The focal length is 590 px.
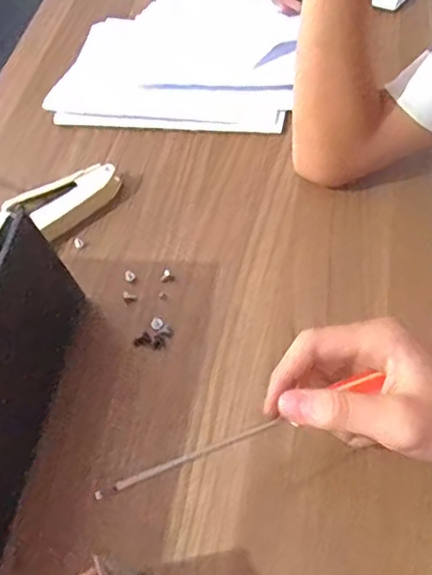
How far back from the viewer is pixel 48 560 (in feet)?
1.133

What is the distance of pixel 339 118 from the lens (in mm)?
410

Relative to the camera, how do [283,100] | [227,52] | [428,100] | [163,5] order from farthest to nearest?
[163,5] > [227,52] > [283,100] > [428,100]

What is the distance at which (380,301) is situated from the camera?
39.4 cm

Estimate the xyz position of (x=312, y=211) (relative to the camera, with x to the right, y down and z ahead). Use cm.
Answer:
(7.4, -5.9, 45.0)

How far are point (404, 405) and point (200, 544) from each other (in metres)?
0.143

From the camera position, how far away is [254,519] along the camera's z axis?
345 millimetres

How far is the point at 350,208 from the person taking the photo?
1.464ft

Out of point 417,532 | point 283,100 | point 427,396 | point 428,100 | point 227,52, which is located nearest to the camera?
point 427,396

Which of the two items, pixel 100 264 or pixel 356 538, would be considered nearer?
pixel 356 538

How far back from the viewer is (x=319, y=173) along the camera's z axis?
0.444 metres

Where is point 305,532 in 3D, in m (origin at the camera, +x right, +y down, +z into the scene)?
(0.051, 0.138, 0.338)

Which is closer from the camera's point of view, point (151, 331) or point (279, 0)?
point (151, 331)

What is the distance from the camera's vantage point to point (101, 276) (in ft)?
1.490

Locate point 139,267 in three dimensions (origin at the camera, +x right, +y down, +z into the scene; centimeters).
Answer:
(-5.7, -1.6, 45.6)

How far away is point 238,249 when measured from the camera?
17.75 inches

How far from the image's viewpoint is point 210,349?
0.407 meters

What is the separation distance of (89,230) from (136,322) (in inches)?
3.86

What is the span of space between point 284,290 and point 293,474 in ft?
0.419

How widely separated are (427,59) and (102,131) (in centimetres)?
28.7

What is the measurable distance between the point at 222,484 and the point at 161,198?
0.236 meters

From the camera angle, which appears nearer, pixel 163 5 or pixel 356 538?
pixel 356 538

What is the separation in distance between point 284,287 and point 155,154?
181 millimetres
